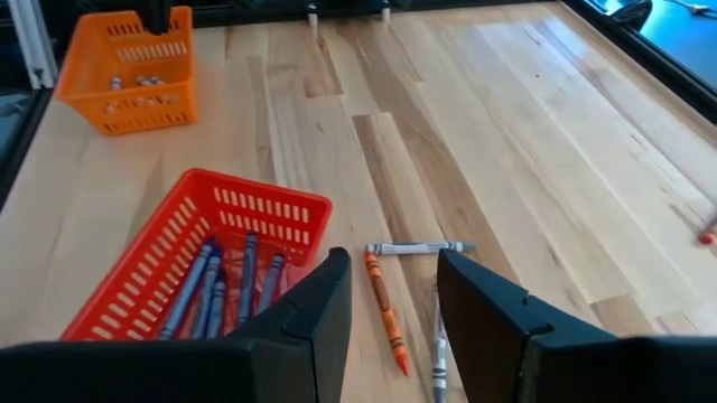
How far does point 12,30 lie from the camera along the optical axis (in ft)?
1.471

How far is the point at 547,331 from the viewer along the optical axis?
6.0 centimetres

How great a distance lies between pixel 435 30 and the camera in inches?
20.42

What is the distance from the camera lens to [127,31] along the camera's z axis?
1.339 ft

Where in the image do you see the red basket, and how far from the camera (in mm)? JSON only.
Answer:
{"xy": [214, 281], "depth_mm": 265}

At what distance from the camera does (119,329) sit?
0.222 metres

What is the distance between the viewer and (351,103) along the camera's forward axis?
41.2cm

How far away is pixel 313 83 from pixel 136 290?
0.293 metres

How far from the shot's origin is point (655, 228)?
32.3 cm

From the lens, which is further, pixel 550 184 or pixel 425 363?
pixel 550 184

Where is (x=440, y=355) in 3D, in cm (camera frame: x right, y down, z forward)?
(5.1, 10.4, 24.4)

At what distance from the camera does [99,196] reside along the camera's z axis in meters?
0.318

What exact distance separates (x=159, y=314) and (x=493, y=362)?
0.252 meters

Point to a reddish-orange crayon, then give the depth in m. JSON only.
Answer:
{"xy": [383, 305], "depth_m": 0.264}

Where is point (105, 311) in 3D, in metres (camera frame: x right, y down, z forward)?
(-0.154, 0.065, 0.212)

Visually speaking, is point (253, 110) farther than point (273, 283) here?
Yes

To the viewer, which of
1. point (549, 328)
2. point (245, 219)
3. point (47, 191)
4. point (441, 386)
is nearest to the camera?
point (549, 328)

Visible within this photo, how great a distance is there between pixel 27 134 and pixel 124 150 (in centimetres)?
10.4

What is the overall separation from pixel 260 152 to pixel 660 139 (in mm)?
431
